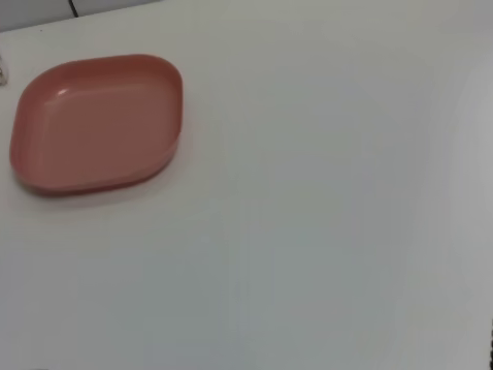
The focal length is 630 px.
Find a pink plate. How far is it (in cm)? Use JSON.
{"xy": [98, 123], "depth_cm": 52.6}
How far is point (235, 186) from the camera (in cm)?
47.5
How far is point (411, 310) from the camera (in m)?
0.403
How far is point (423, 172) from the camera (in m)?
0.481
